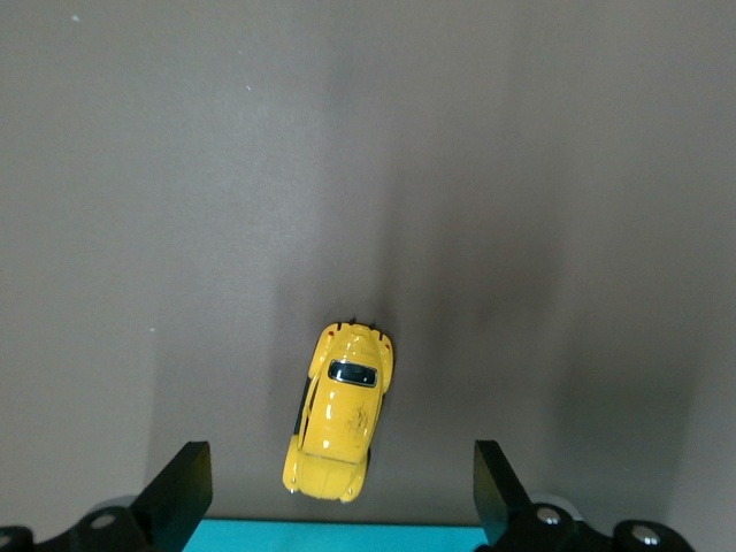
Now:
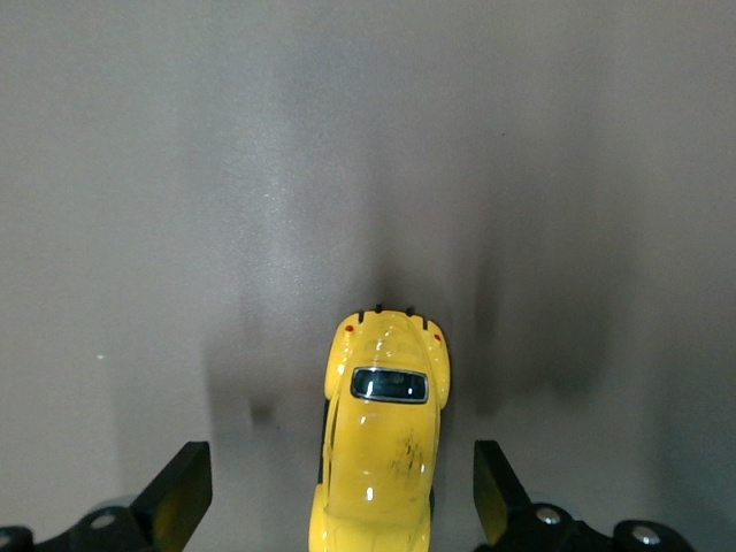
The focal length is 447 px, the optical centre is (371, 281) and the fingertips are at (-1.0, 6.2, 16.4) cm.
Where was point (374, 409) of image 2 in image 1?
[340, 387]
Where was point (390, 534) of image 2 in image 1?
[339, 470]
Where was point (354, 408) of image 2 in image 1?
[328, 385]
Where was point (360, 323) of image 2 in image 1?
[338, 331]
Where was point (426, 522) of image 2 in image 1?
[363, 467]
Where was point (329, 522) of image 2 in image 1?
[300, 458]
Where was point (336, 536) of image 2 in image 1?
[303, 468]
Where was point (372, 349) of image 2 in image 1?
[343, 348]
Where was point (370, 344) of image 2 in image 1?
[343, 345]
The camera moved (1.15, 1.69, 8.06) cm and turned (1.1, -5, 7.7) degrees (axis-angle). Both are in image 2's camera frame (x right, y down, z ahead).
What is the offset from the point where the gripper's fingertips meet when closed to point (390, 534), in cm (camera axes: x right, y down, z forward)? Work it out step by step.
Same point in image 1: (339, 470)
Lens distortion: small
Corrected for the turn = (339, 470) rotated by (-1.1, 5, -7.7) degrees = (404, 480)
Disparity in y = 480 − 534 = -54 px
Pixels from centre = 480 − 281 = 199 px
Depth = (focal length × move down − pixels from centre × move ahead) ÷ disparity = (447 × 1.69 − 199 × 8.06) ÷ (-54) = (755.43 − 1603.94) ÷ (-54) = -848.51 ÷ (-54) = 15.7 cm
Right of the camera = (x − centre x) × depth ÷ focal length = (390 − 371) × 15.7 ÷ 447 = 0.7 cm
Down from the camera = (y − centre y) × depth ÷ focal length = (534 − 281) × 15.7 ÷ 447 = 8.9 cm
Offset = (right, down, depth) − fingertips = (0.7, 8.9, 15.7) − (-1.0, 6.2, 16.4) = (1.7, 2.7, -0.7) cm
If I closed now, would that point be between the fingertips? no
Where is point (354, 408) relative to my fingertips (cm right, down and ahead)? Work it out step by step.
Same point in image 1: (328, 385)
Lens distortion: small
Corrected for the turn = (328, 385) rotated by (-1.1, 5, -7.7) degrees = (382, 396)
Disparity in x = 382 − 354 = 28 px
Pixels from centre = 382 − 371 = 11 px
Depth = (focal length × move right − pixels from centre × move ahead) ÷ disparity = (447 × 1.15 − 11 × 8.06) ÷ 28 = (514.05 − 88.66) ÷ 28 = 425.39 ÷ 28 = 15.2 cm
Right of the camera = (x − centre x) × depth ÷ focal length = (354 − 371) × 15.2 ÷ 447 = -0.6 cm
Down from the camera = (y − centre y) × depth ÷ focal length = (408 − 281) × 15.2 ÷ 447 = 4.3 cm
Offset = (right, down, depth) − fingertips = (-0.6, 4.3, 15.2) − (-1.0, 6.2, 16.4) = (0.4, -1.9, -1.2) cm
If I closed now, would that point be between the fingertips? no
